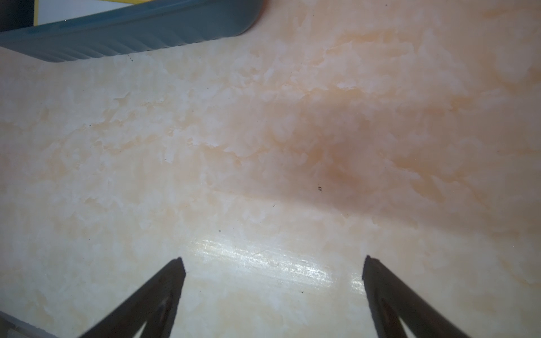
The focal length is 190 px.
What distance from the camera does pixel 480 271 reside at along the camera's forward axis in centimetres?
15.6

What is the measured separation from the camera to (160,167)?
226 mm

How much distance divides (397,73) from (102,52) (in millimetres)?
328

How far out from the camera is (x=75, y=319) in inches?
9.60

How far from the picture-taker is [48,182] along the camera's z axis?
0.870 feet

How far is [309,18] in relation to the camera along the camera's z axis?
0.633 feet

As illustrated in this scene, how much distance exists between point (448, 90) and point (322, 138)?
0.113 meters

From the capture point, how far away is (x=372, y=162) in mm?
176

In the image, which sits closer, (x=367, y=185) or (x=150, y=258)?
(x=367, y=185)

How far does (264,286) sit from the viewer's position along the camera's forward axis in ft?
0.631

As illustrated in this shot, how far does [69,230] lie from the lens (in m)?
0.253

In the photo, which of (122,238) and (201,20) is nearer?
(201,20)

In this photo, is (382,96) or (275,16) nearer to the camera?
(382,96)

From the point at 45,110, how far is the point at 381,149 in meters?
0.443

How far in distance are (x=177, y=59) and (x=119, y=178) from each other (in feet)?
0.510

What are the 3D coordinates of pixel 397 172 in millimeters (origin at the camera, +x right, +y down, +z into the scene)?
(116, 6, 172)

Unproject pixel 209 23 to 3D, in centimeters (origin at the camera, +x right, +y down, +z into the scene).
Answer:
(-5.8, -12.6, 18.1)

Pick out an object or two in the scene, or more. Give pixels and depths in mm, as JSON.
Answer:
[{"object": "bare table", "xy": [263, 146], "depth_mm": 199}, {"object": "box", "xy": [132, 35], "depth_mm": 197}]
